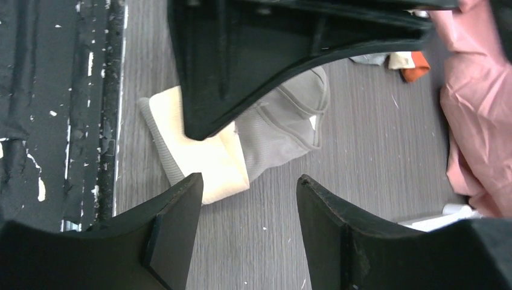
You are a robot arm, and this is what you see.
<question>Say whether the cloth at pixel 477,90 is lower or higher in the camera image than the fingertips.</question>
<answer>Higher.</answer>
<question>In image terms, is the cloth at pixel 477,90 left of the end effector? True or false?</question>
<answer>False.</answer>
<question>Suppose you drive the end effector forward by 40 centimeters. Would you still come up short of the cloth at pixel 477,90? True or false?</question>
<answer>False.</answer>
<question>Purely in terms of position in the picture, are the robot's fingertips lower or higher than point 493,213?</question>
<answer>Higher.</answer>
